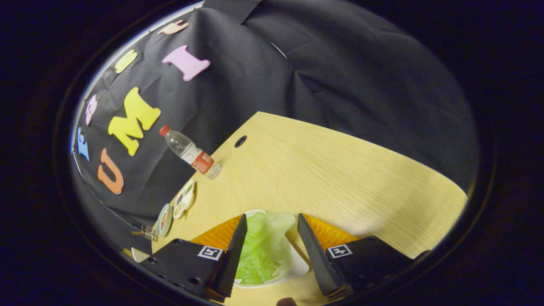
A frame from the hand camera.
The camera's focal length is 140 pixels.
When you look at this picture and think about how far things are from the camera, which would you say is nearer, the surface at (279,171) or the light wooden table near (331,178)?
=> light wooden table near (331,178)
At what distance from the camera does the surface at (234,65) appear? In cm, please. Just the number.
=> 57.3
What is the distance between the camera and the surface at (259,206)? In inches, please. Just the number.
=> 7.9
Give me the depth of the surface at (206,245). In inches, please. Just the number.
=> 2.6
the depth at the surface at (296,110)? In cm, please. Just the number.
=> 83.4
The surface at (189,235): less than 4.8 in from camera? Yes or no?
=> no
